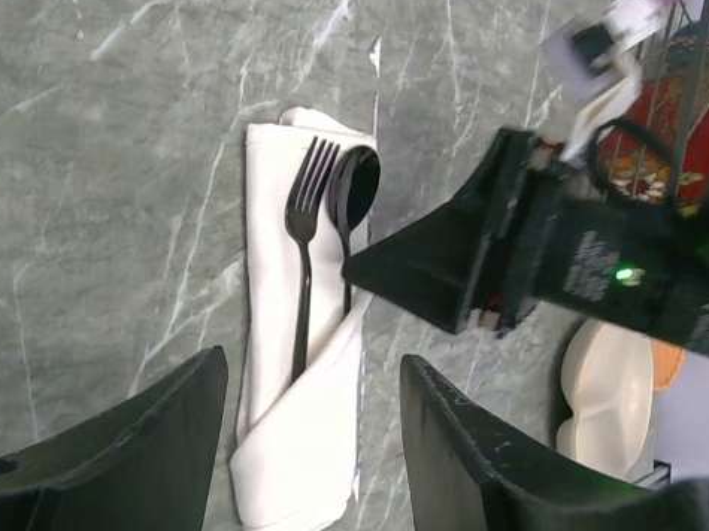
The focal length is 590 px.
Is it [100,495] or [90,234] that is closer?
[100,495]

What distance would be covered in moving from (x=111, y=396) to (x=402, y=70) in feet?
0.970

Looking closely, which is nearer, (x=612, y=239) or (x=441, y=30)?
(x=612, y=239)

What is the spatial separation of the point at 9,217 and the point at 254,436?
6.61 inches

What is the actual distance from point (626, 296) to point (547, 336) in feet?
1.106

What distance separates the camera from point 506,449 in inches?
3.37

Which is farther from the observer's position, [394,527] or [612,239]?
[394,527]

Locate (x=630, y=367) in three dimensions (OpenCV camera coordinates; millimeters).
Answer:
(311, 115, 660)

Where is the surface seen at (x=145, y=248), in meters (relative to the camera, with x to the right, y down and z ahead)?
(-0.108, -0.009, 0.298)

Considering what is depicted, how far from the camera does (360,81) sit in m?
0.401

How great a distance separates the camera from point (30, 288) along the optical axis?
0.260 meters

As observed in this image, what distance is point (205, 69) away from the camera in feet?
1.049

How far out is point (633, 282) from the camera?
0.266m

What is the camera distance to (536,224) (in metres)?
0.272

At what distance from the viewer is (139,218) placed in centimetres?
29.6

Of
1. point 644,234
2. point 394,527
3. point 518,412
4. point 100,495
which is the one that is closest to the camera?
point 100,495

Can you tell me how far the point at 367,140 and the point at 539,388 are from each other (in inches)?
13.51

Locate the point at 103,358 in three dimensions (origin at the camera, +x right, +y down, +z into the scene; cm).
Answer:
(-12.5, 4.6, 28.4)

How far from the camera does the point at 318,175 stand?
1.158ft

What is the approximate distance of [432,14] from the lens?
17.78 inches

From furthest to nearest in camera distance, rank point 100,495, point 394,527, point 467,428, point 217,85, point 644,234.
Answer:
1. point 394,527
2. point 217,85
3. point 644,234
4. point 467,428
5. point 100,495

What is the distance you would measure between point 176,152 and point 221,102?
41 mm

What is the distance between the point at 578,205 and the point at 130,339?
23.0cm
